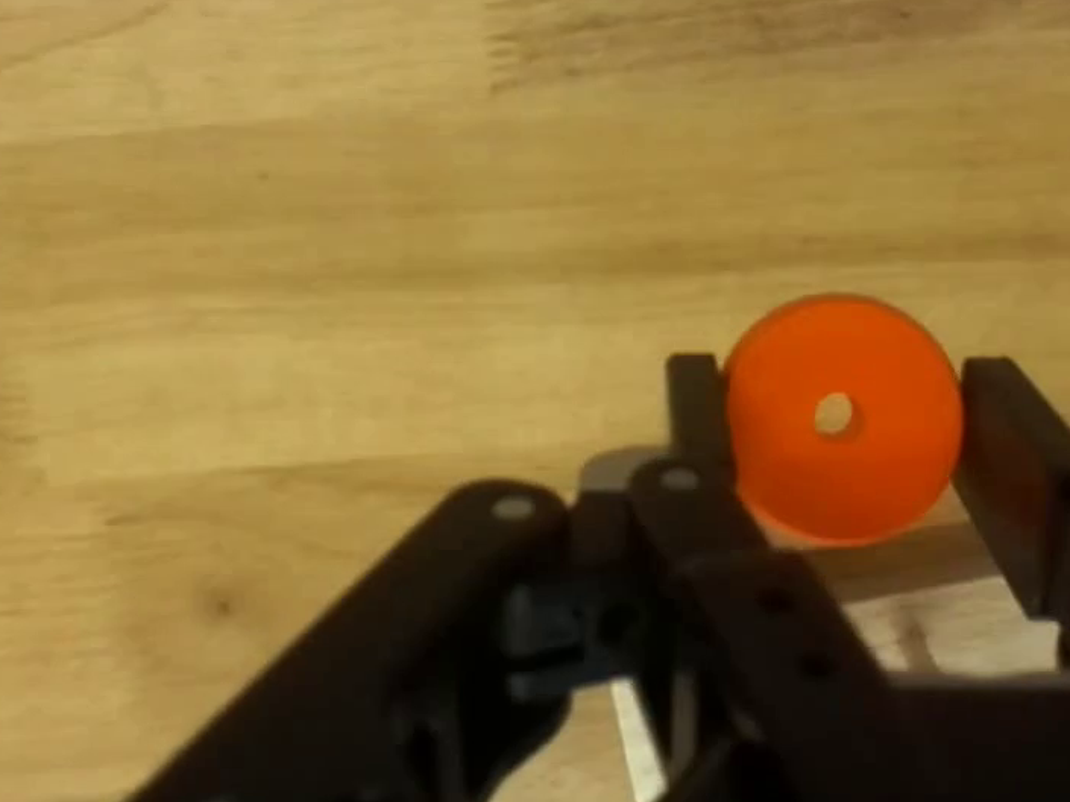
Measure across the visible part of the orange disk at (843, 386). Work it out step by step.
Real size ~ 3.8 cm
Opposite edges: (843, 295), (843, 547)
Size in the image = 547 - 295 = 252 px
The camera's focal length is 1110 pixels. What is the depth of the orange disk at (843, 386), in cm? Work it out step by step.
Depth = focal length * real size / size in the image = 1110 * 3.8 / 252 = 16.7 cm
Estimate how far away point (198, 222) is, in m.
0.24
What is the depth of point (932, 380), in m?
0.17
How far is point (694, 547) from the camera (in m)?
0.11
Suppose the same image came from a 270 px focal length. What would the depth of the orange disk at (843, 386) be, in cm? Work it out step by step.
Depth = focal length * real size / size in the image = 270 * 3.8 / 252 = 4.1 cm
